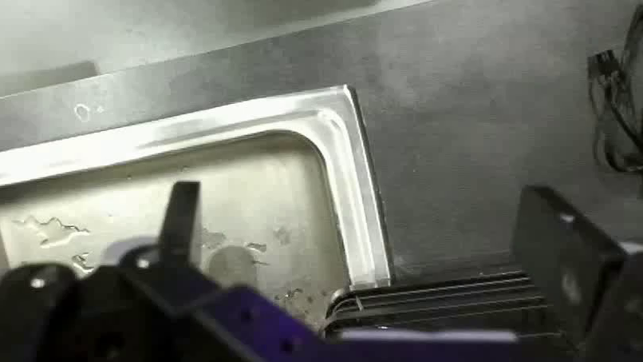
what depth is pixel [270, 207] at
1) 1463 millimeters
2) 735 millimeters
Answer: 2
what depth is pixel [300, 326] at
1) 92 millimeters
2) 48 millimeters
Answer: 1
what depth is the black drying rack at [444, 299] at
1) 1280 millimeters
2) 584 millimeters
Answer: 2
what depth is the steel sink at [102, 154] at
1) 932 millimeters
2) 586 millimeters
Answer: 2
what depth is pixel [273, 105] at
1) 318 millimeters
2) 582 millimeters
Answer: 2
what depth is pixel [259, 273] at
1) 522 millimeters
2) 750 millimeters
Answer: 2
